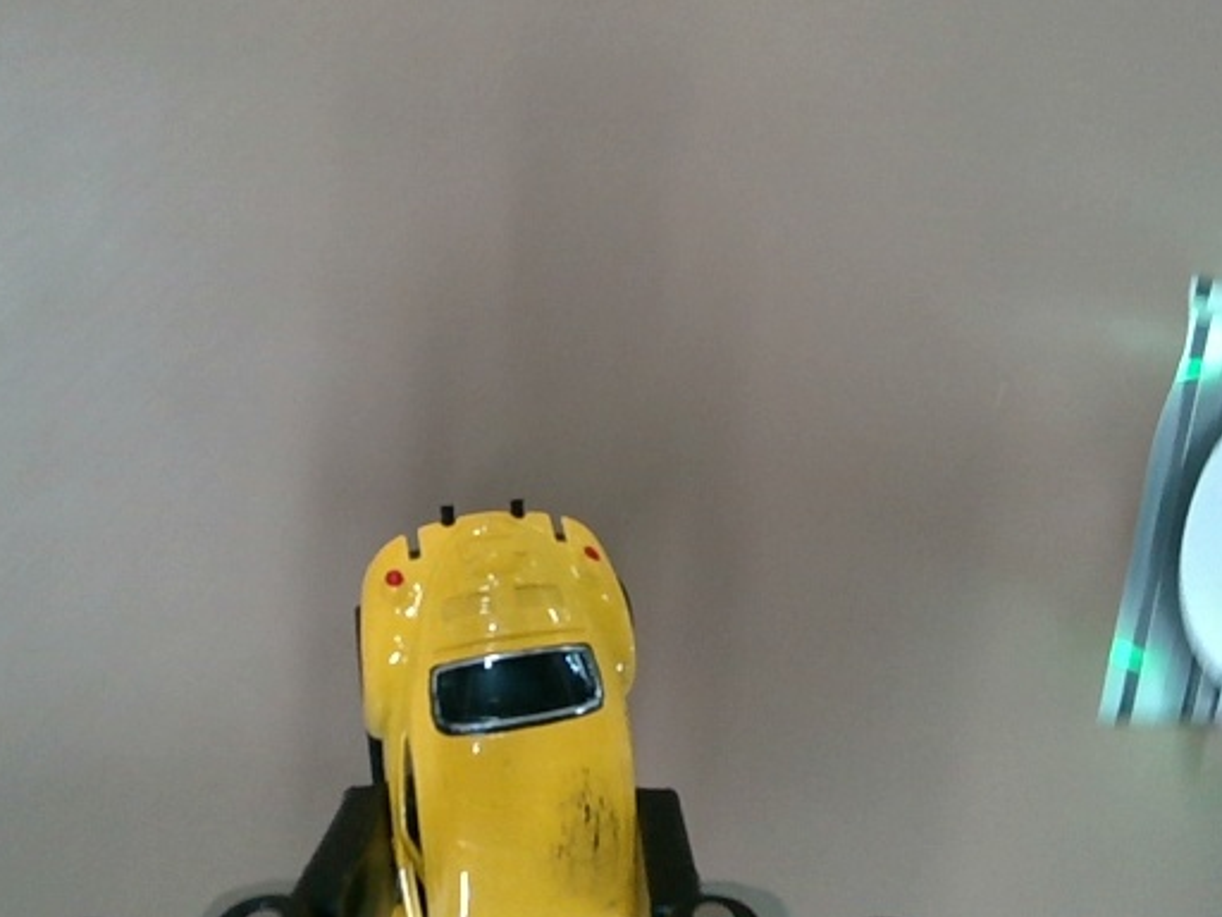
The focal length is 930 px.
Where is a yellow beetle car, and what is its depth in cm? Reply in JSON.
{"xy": [495, 614], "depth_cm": 14.3}
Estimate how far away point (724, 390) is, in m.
0.33
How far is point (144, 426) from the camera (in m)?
0.27
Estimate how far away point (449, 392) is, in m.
0.30
